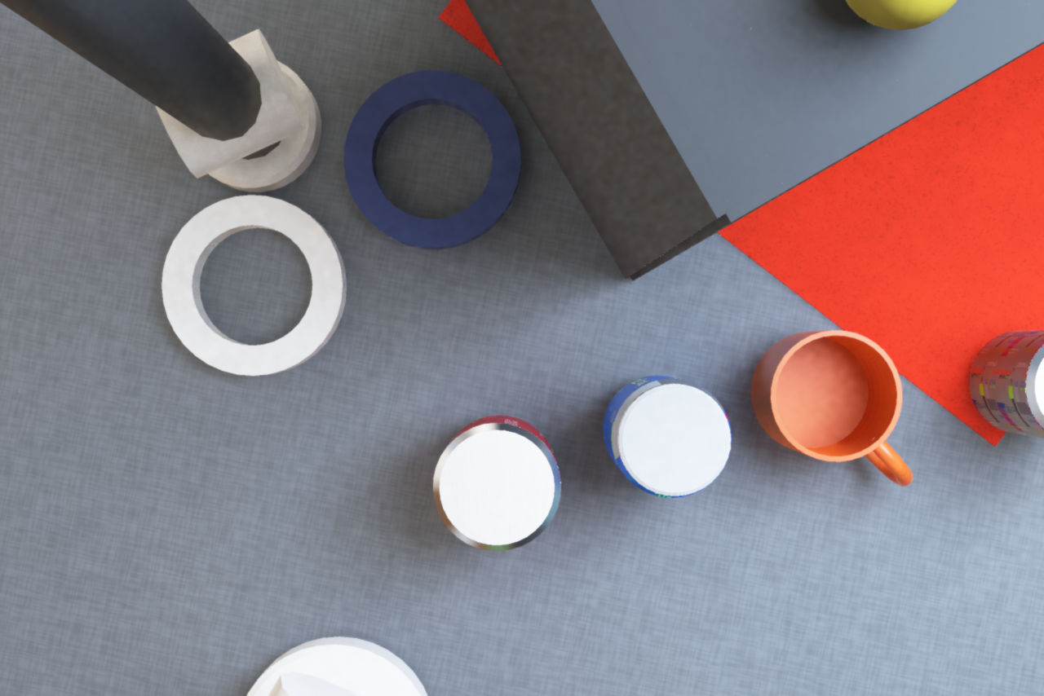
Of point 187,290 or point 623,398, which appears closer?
point 623,398

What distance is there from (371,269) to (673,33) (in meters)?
0.504

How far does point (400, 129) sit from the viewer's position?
1016 millimetres

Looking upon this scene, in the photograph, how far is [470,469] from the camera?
2.971 ft

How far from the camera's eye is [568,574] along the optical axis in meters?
1.016

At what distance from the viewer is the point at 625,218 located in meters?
0.812

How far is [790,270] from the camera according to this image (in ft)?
3.324

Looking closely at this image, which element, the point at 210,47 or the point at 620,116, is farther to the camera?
the point at 210,47

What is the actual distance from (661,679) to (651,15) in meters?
0.581

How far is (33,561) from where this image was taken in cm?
101.6

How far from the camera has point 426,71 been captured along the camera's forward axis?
39.03 inches

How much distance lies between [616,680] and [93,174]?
46.9cm

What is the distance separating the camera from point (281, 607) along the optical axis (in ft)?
3.332

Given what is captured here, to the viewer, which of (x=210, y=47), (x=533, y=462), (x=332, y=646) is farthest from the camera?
(x=332, y=646)

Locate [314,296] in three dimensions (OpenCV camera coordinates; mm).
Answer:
(-131, -33, 992)

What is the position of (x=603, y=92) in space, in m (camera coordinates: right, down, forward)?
(0.033, -0.103, 0.633)

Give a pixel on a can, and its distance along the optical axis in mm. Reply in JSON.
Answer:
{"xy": [497, 483], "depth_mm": 906}

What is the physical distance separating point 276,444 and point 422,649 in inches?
6.39
